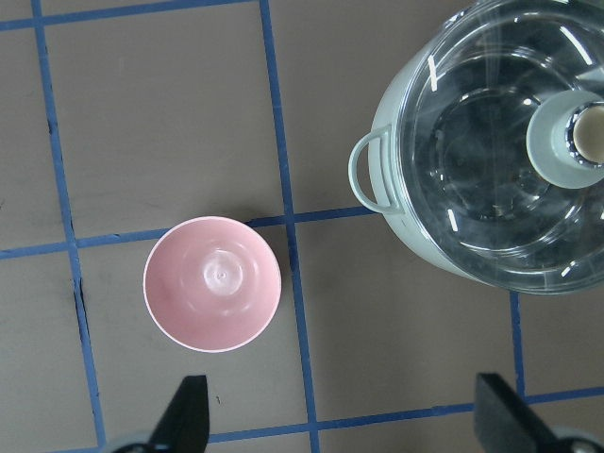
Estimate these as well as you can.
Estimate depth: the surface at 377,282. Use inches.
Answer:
19.1 in
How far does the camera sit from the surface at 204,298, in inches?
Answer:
18.6 in
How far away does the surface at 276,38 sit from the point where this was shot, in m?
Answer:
0.465 m
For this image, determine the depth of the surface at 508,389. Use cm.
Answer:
13.2 cm
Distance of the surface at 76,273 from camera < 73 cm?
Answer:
yes
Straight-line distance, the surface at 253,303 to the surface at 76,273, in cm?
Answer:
19.9 cm
